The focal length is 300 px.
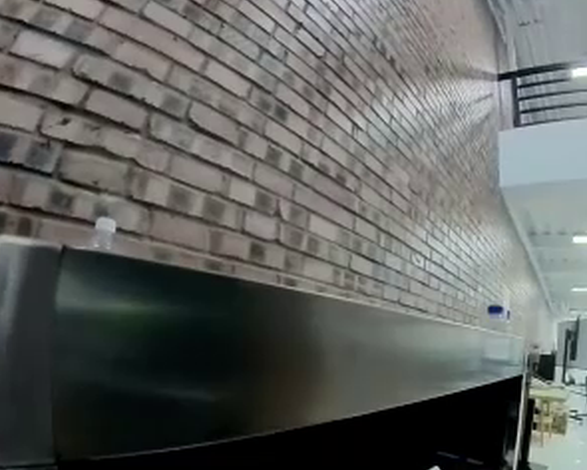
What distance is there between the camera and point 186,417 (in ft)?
0.377

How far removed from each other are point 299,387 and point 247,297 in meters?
0.055

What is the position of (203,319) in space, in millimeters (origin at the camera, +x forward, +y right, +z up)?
(131, -39, -34)

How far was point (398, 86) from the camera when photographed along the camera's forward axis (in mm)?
1292

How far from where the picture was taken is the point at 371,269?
99.8cm

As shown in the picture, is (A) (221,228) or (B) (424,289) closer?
(A) (221,228)

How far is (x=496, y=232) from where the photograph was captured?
2.175 meters

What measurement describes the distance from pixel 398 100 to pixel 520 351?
116.3 centimetres

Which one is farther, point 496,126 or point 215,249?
point 496,126

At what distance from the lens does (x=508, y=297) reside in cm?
235.8

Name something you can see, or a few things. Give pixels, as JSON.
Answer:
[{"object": "wall", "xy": [164, 70]}]

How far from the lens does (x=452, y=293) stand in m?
1.448

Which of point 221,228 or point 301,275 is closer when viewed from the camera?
point 221,228

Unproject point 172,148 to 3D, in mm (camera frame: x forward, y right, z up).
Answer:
(646, -243, 176)

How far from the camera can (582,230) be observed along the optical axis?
2.471m

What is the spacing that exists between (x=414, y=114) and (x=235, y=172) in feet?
3.291

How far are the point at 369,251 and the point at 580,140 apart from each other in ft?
8.024

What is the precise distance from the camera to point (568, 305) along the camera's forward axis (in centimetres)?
336.1
